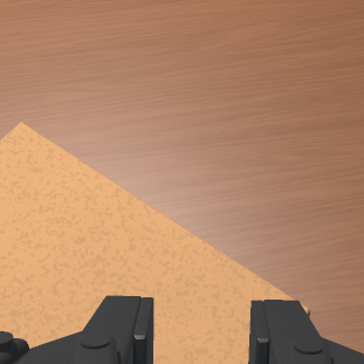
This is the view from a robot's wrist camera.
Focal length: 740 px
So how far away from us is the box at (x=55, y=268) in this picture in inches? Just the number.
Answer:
11.8
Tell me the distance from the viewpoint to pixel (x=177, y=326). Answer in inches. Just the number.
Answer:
11.1
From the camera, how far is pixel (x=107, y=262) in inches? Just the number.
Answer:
11.8
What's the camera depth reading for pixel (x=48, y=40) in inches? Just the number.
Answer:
16.5
